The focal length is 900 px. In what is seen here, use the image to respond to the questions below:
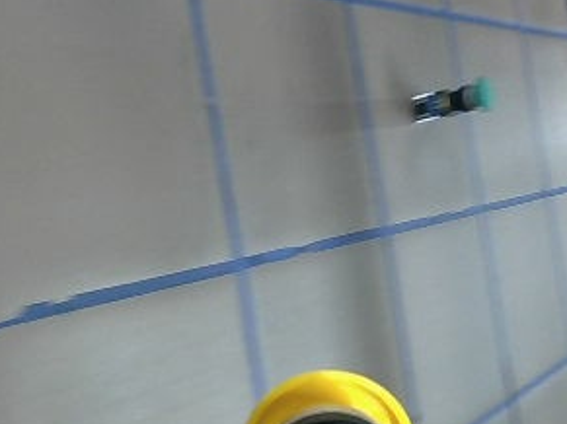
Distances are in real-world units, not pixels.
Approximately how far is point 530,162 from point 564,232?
14.2 cm

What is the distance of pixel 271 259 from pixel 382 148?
9.42 inches

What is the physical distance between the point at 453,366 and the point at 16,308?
586mm

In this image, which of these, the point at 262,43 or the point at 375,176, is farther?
the point at 375,176

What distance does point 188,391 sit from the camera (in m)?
0.66

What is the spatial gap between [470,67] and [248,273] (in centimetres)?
55.4

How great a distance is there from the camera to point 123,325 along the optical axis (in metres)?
0.62

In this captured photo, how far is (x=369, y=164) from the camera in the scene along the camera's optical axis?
92.4cm

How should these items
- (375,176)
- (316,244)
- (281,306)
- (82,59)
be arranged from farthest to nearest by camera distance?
1. (375,176)
2. (316,244)
3. (281,306)
4. (82,59)

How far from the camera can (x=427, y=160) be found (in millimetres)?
1030

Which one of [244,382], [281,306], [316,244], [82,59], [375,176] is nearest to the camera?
[82,59]

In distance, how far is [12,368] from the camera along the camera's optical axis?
544mm

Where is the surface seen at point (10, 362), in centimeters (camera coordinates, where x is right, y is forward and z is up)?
(-16.6, 54.4, -9.2)

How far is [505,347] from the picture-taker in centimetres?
112.4

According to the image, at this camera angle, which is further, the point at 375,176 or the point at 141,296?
the point at 375,176

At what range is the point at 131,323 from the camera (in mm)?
628

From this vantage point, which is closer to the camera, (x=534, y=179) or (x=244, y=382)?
(x=244, y=382)

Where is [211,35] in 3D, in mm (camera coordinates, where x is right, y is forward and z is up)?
(-59, 750, 144)

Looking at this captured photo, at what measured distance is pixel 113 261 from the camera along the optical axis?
24.56 inches

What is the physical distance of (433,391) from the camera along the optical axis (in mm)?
958

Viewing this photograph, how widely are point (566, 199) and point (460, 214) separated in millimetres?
380

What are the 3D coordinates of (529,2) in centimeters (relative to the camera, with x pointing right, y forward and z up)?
(36.6, 136.7, 31.2)

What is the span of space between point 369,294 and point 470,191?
28.7 centimetres
